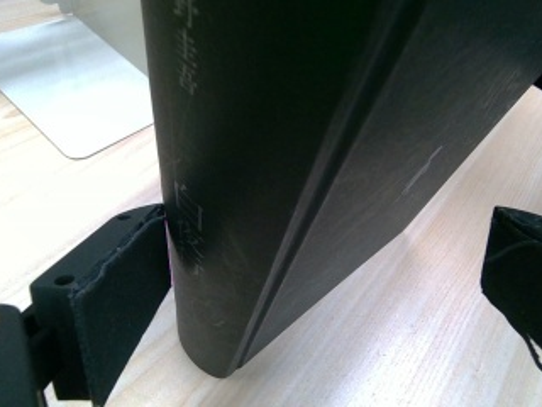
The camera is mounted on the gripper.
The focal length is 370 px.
Is the surface at (515, 270) farther from the camera than the surface at (373, 326), or is it the other way around?
[1] the surface at (373, 326) [2] the surface at (515, 270)

1

Is the surface at (60, 216) farther from the camera than the surface at (146, 116), or is it the other way around?
[1] the surface at (146, 116) [2] the surface at (60, 216)

1

How far off is the surface at (336, 299) from the surface at (146, 116)?
[1] 5 cm [2] 9 cm [3] 18 cm

3

Please report the distance between the lens and the surface at (270, 348).
[1] 19 cm [2] 44 cm [3] 29 cm

1

I'd like the distance from the camera to the surface at (336, 299).
[1] 12 cm [2] 21 cm

2

How far are the surface at (373, 326) and the surface at (270, 348) from each other?
[1] 6 cm [2] 9 cm [3] 4 cm [4] 3 cm

1

What's the range from the camera to the surface at (17, 211)?
[1] 92 cm [2] 44 cm [3] 21 cm [4] 195 cm

3

distance the surface at (17, 211) and the surface at (60, 216)
[1] 2 cm [2] 1 cm

1

